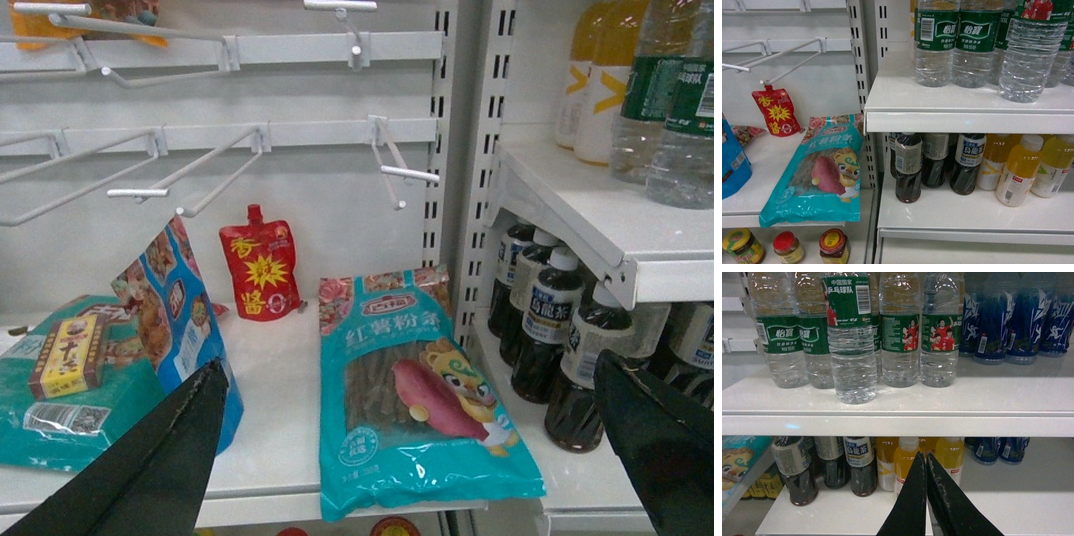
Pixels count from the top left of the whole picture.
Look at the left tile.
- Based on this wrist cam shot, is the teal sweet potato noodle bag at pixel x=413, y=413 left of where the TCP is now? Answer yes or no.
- No.
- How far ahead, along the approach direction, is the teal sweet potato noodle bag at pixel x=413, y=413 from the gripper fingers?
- 9.5 in.
